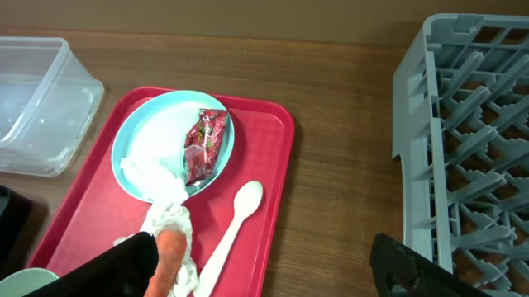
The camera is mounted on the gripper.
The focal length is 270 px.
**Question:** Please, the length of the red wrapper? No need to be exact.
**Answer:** 4 inches.

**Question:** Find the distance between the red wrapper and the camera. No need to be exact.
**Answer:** 15 inches.

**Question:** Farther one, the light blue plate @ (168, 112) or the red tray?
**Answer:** The light blue plate.

